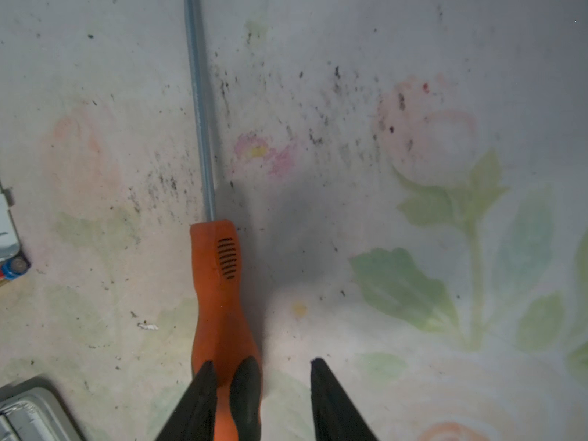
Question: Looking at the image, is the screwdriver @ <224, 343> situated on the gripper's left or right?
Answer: Left, I think.

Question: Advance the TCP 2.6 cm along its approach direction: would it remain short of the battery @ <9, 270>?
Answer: yep

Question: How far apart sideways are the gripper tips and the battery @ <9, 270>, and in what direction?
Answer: That's 13.2 cm to the left.

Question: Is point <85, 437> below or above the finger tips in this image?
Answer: Point <85, 437> appears below the finger tips in the image.

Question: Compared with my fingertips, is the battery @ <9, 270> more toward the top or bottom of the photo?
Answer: The battery @ <9, 270> is nearer the top of the photo than the fingertips.

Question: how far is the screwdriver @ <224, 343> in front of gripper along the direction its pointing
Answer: I'd say 0.8 cm.

